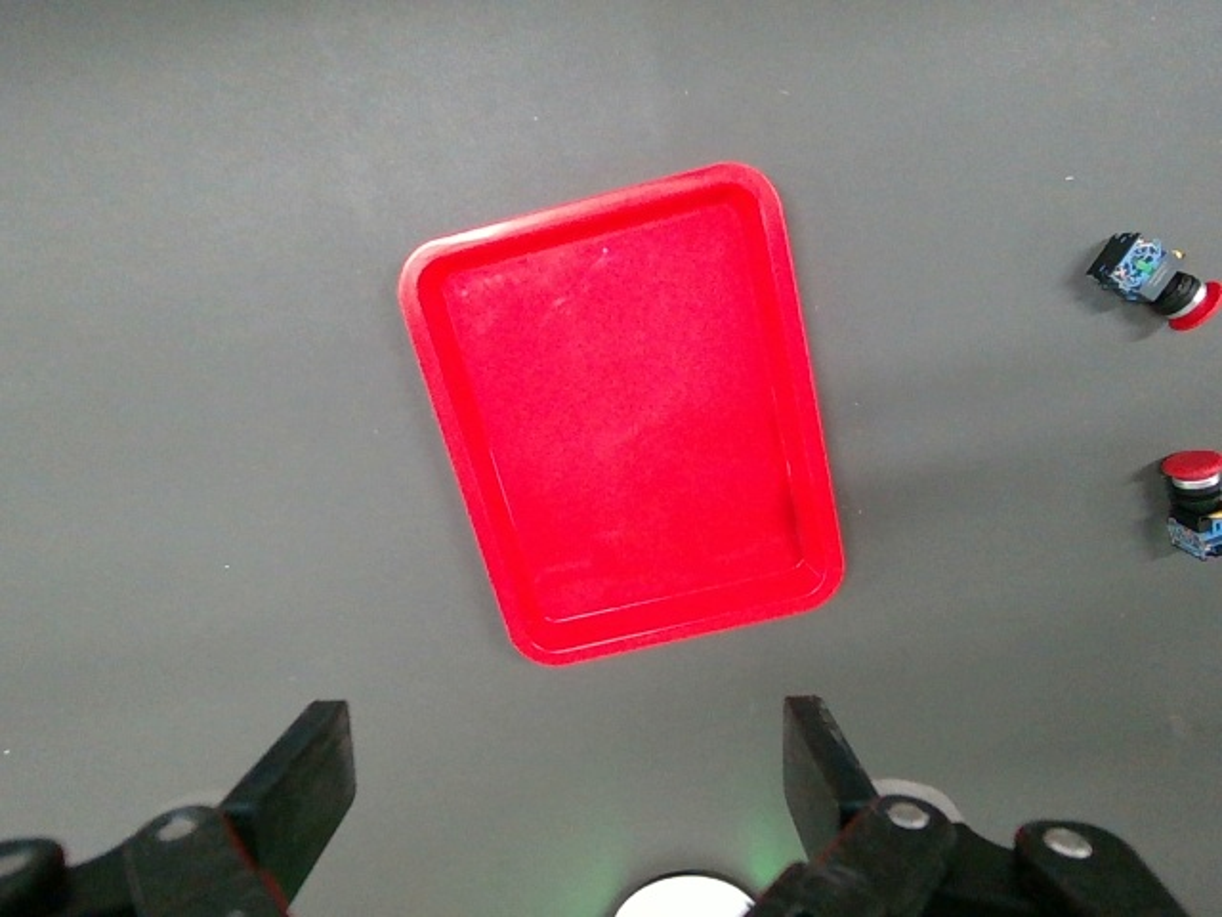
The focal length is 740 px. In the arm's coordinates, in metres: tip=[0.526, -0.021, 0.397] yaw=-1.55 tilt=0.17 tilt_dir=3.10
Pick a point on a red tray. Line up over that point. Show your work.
Red tray: pixel (608, 339)
Spot straight below the gripper: (607, 411)
Offset right in the image ≈ 0.002 m
Offset up in the image ≈ 0.054 m
Image right, in the arm's axes = (cos(yaw), sin(yaw)) = (cos(-1.55), sin(-1.55)) = (0.021, -1.000)
Image up, in the arm's axes = (-sin(yaw), cos(yaw)) = (1.000, 0.021)
Move = offset right × image right + offset up × image up = 0.002 × (0.021, -1.000) + 0.054 × (1.000, 0.021) = (0.054, -0.001) m
Target = tip + move = (0.526, -0.021) + (0.054, -0.001) = (0.580, -0.022) m
Length of the move = √(0.054² + (-0.001)²) = 0.054 m
Lined up to begin with (within 0.02 m)? 0.054 ≥ 0.02, so no
